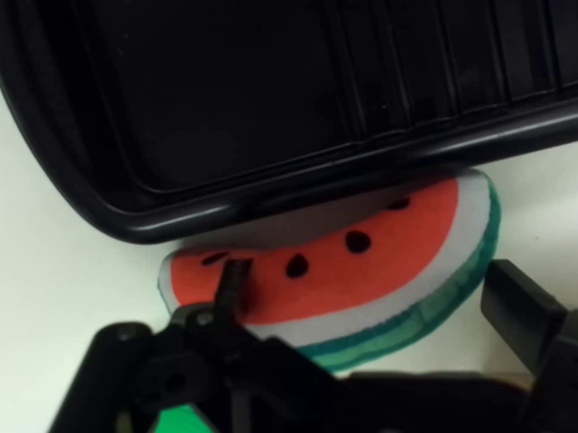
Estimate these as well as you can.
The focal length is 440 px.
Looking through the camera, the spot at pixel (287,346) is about 9.7 cm away.
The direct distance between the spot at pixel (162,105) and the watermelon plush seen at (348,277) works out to 11.1 cm.
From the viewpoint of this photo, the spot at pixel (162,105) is 18.9 cm away.
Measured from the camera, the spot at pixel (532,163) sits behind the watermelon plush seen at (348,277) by 3.3 cm.
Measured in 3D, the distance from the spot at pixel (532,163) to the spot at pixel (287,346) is 13.1 cm.
